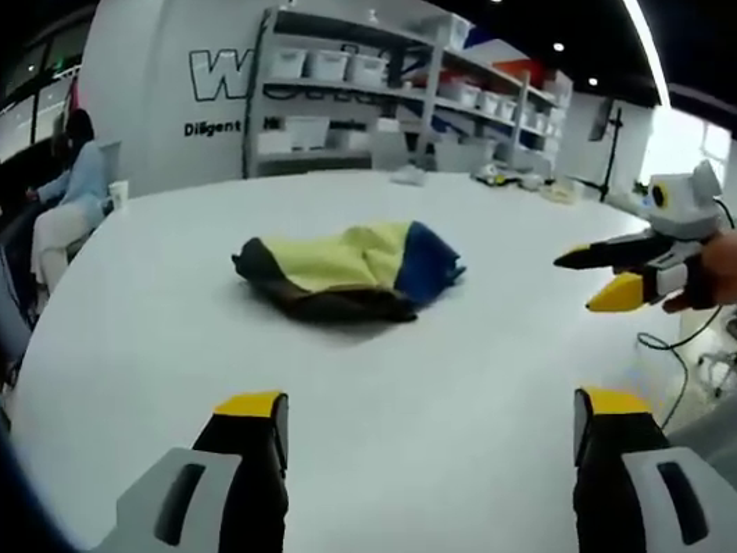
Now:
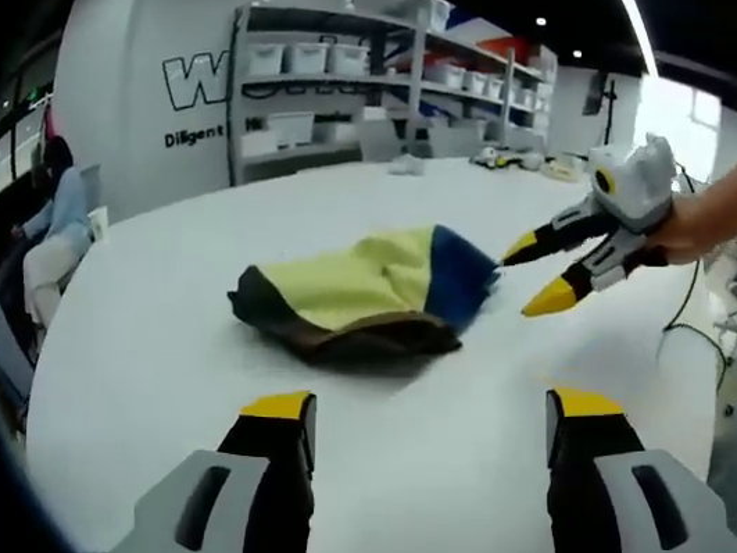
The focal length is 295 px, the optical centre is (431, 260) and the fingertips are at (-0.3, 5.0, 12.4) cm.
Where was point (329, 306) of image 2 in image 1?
[315, 275]
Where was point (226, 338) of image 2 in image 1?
[225, 293]
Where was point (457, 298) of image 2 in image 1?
[422, 281]
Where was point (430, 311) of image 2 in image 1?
[397, 289]
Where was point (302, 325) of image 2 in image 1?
[289, 285]
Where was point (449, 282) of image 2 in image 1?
[416, 268]
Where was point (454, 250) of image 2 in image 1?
[425, 243]
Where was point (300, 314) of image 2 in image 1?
[289, 278]
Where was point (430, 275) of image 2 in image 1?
[402, 261]
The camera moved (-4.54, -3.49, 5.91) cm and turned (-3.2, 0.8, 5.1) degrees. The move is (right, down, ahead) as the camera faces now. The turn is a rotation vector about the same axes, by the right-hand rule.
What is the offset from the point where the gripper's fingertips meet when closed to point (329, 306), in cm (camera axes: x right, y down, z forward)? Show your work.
Match in image 1: (315, 275)
Lens distortion: small
With the camera's turn undone = (315, 275) rotated by (3.2, -0.8, -5.1) degrees = (312, 269)
Shift in y = 269 − 306 = -37 px
Pixels from centre = 269 − 260 = 9 px
Depth = (focal length × move down − pixels from centre × move ahead) ÷ shift = (295 × (-3.49) − 9 × 5.91) ÷ (-37) = (-1029.55 − 53.19) ÷ (-37) = -1082.74 ÷ (-37) = 29.3 cm
Right of the camera ≈ -10.6 cm
Down from the camera ≈ 4.8 cm
From the fingertips = (right, down, depth) − fingertips = (-10.6, 4.8, 29.3) − (-0.3, 5.0, 12.4) = (-10.3, -0.2, 16.9) cm
Between the fingers? no
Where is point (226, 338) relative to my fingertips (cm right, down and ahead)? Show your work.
Match in image 1: (225, 293)
Lens distortion: too large to triangulate
Depth by eye ≈ 25.5 cm
Right of the camera ≈ -22.2 cm
Down from the camera ≈ 8.4 cm
From the fingertips = (right, down, depth) − fingertips = (-22.2, 8.4, 25.5) − (-0.3, 5.0, 12.4) = (-21.9, 3.4, 13.1) cm
Between the fingers? no
